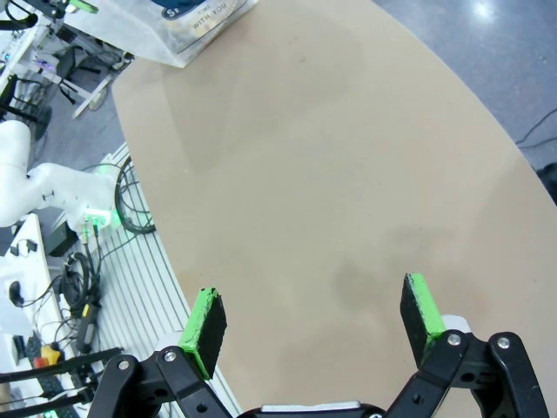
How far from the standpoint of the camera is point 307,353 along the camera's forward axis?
33.7cm

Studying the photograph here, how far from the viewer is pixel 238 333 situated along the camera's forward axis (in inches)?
14.86

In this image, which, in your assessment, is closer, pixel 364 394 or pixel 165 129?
pixel 364 394

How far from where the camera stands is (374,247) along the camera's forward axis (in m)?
0.33

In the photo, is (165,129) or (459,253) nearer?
(459,253)

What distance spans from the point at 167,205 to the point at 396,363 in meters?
0.38

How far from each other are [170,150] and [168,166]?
0.03 meters

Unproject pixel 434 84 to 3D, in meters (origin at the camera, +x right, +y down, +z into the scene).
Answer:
(0.198, -0.165, 0.333)

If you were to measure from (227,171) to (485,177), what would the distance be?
328 millimetres

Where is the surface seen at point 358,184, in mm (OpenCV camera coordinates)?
(97, -39, 353)

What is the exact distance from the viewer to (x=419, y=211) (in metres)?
0.32

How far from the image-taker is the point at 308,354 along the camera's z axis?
33.7cm

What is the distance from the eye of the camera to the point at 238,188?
0.42 meters

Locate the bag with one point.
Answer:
[196,19]

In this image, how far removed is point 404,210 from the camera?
325 mm

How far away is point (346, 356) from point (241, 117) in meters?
0.35

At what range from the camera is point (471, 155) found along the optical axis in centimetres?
30.1
